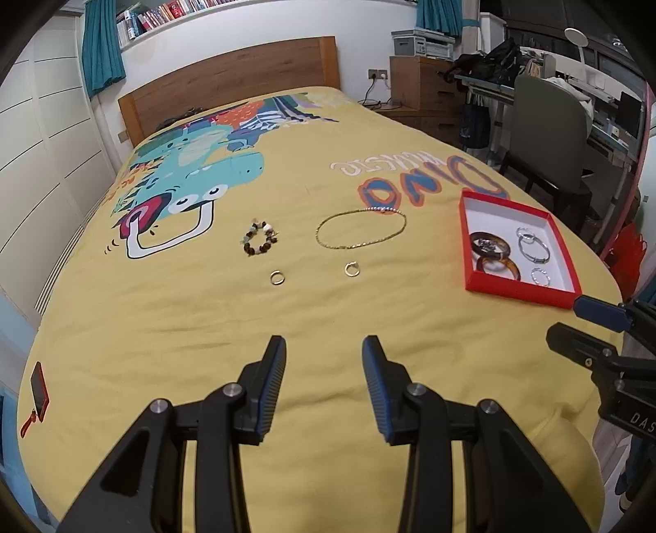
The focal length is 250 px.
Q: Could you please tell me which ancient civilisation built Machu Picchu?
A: Machu Picchu was built by the Inca civilisation.
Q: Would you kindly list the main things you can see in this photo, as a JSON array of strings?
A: ["bed", "yellow bedspread", "wooden headboard", "beaded bracelet", "chain", "rings", "red box with jewellery", "teal curtains", "books", "desk", "grey chair", "gripper jaws"]
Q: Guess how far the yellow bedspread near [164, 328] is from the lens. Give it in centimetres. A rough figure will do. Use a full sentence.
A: The distance between the lens and the yellow bedspread near [164, 328] is 30 centimetres.
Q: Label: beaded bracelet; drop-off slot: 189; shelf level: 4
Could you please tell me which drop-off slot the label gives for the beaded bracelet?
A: The label gives drop-off slot 189 for the beaded bracelet.
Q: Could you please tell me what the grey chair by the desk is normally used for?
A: Sitting on
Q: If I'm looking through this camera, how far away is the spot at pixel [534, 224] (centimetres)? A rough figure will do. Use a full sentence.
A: The photo places the spot at pixel [534, 224] at a depth of 36 centimetres.
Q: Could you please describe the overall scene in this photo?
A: A bedroom is seen from behind a pair of dark gripper jaws, looking across a bed with a yellow cartoon-print cover. A beaded bracelet, a chain, two rings and an open red box with more jewellery lie on the bed. Behind it are a wooden headboard, teal curtains, a shelf of books and a cluttered desk with a grey chair.
